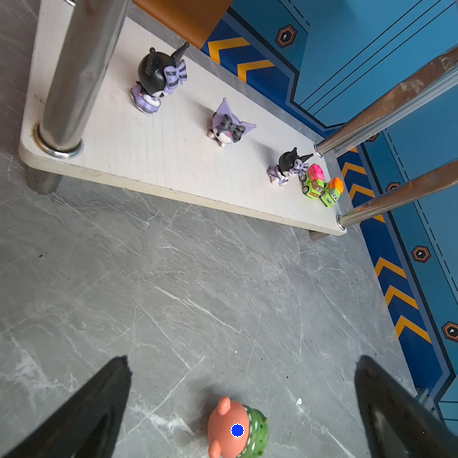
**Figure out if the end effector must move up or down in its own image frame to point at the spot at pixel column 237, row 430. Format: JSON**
{"result": "down"}

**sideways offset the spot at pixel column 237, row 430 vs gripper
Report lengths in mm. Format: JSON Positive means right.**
{"right_mm": -3}

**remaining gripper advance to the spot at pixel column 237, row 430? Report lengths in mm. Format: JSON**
{"result_mm": 71}

